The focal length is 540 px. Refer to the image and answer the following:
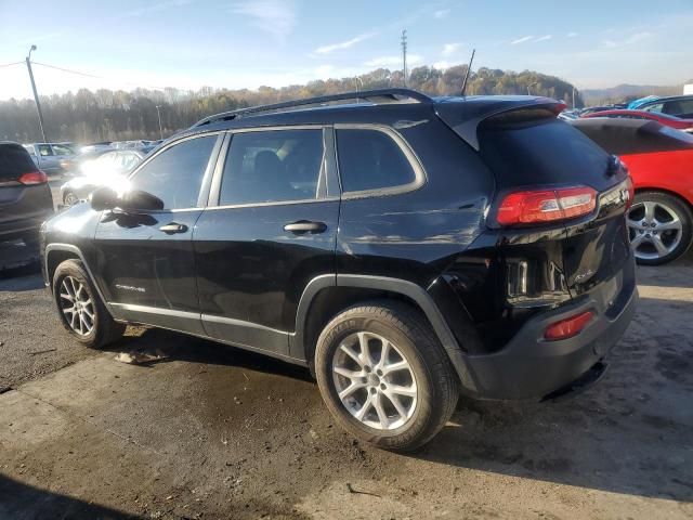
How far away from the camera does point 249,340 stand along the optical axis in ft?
11.3

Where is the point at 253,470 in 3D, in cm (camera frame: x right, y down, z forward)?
(-49, 111, 285)

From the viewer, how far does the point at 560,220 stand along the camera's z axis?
2465 mm

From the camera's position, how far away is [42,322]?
541 cm

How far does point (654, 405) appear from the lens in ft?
10.3

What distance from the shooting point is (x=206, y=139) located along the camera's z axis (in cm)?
369

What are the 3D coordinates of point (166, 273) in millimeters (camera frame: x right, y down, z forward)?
(-1256, 94, 3754)

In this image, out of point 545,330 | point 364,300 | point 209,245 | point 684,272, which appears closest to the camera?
point 545,330

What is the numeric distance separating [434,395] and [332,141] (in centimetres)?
148

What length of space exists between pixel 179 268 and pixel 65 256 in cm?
163

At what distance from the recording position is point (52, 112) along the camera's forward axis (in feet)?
260

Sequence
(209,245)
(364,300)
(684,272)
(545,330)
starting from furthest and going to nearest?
(684,272), (209,245), (364,300), (545,330)

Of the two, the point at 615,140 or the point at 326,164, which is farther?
the point at 615,140

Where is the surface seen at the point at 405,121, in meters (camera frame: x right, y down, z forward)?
(0.30, -0.71, 2.78)

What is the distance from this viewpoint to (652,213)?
556 cm

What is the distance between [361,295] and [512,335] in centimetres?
83

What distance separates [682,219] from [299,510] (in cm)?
489

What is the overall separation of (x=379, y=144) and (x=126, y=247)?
2170 millimetres

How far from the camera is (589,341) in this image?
102 inches

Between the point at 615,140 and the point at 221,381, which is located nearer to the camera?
the point at 221,381

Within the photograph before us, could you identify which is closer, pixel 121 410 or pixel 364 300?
pixel 364 300

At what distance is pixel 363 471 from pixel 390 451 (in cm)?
22

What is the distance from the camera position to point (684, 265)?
5668mm
